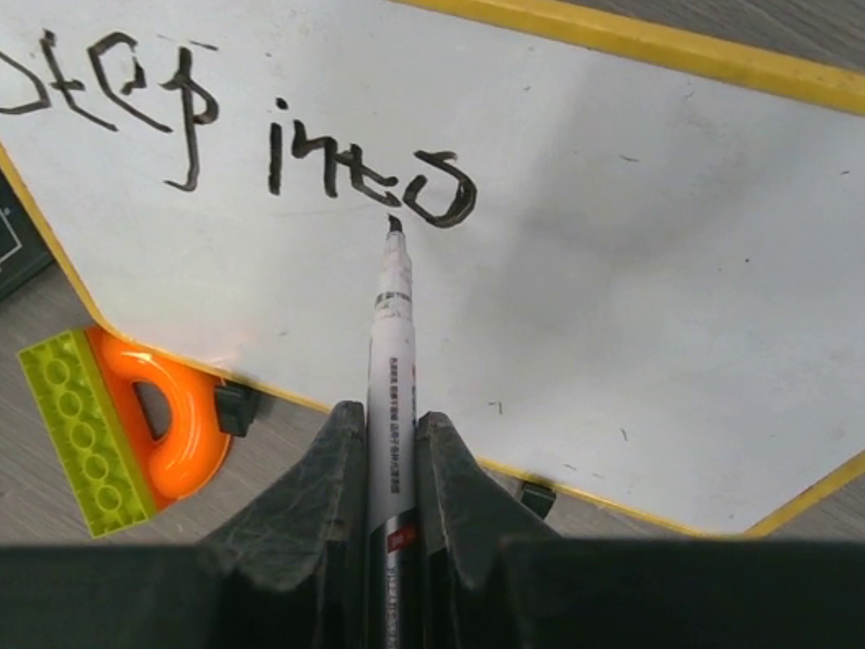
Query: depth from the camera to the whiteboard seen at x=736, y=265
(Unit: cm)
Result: Depth: 16.5 cm.
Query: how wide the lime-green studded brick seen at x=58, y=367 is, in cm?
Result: 3.5 cm or so.
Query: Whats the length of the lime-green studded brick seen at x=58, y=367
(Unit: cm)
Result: Best guess, 9.6 cm.
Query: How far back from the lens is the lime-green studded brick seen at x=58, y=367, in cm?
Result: 33.5 cm from the camera.
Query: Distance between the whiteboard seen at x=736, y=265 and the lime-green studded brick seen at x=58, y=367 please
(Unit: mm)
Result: Looks like 298 mm.
